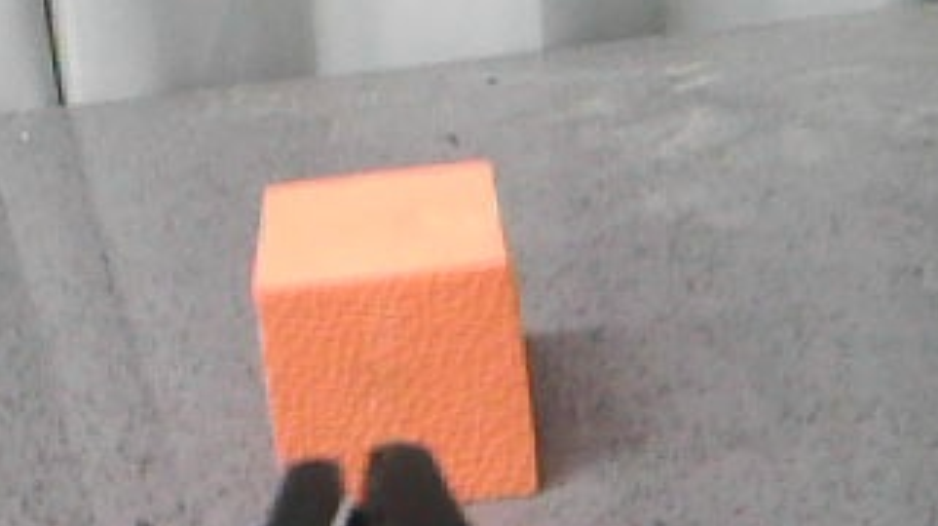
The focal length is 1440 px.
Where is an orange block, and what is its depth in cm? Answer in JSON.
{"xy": [384, 287], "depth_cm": 31.4}
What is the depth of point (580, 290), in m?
0.433
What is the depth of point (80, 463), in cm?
37.4
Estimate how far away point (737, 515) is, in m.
0.317
